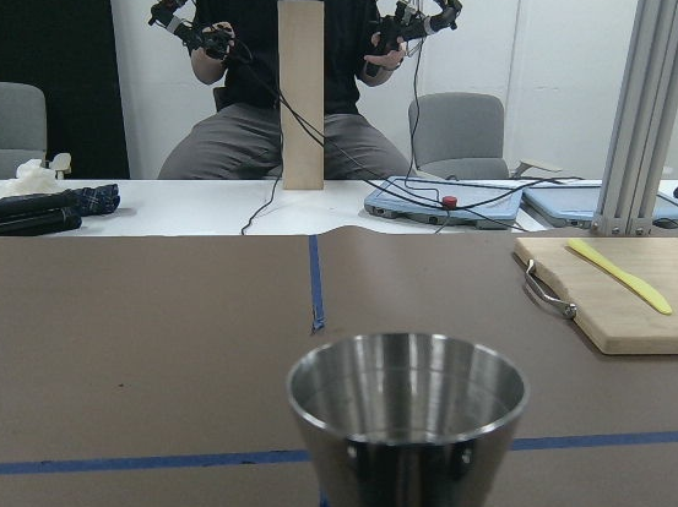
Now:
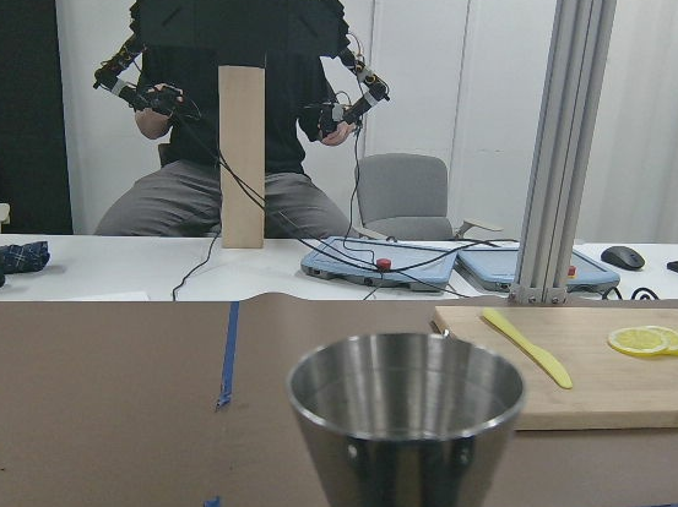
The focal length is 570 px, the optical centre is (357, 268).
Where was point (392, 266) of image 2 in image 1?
[458, 203]
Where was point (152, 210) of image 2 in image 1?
[212, 153]
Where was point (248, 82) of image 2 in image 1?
[307, 16]
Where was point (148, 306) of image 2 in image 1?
[232, 239]
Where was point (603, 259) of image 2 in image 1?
[676, 195]
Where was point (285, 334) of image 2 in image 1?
[367, 265]
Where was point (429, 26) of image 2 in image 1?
out of view
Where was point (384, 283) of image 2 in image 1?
[450, 221]
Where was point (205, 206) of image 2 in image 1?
[262, 149]
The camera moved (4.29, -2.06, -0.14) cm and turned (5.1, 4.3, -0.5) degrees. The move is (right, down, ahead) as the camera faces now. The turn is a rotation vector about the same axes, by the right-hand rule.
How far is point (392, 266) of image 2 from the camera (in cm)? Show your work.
Match in image 1: (458, 203)
Lens distortion: small
Without the rotation = (458, 203) rotated by (-5.1, -4.3, 0.5) degrees = (414, 255)
Parallax in x = 414 - 392 = 22 px
Pixels from centre = 414 - 357 = 57 px
Depth = (focal length · move right - pixels from centre · move ahead) / parallax = (570 · 4.29 - 57 · (-0.14)) / 22 = (2445.3 - (-7.98)) / 22 = 2453.28 / 22 = 111.5 cm
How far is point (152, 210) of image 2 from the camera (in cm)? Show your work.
Match in image 1: (212, 153)
Lens distortion: small
Without the rotation = (212, 153) rotated by (-5.1, -4.3, 0.5) degrees = (169, 202)
Parallax in x = 169 - 152 = 17 px
Pixels from centre = 169 - 357 = -188 px
Depth = (focal length · move right - pixels from centre · move ahead) / parallax = (570 · 4.29 - (-188) · (-0.14)) / 17 = (2445.3 - 26.32) / 17 = 2418.98 / 17 = 142.3 cm
